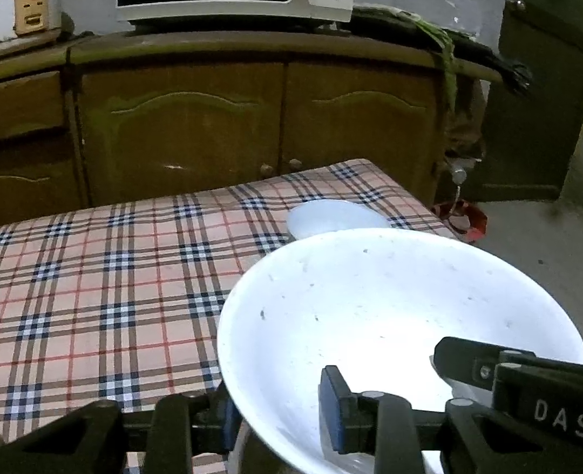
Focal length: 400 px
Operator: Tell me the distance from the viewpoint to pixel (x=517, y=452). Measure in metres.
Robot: About 0.07 metres
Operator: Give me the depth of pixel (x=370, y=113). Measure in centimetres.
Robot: About 80 centimetres
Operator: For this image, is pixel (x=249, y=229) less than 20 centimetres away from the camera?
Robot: Nope
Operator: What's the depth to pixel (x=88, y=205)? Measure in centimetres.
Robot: About 74 centimetres
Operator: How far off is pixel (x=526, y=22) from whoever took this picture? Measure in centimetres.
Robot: About 134 centimetres
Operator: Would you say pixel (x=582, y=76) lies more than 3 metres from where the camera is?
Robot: Nope
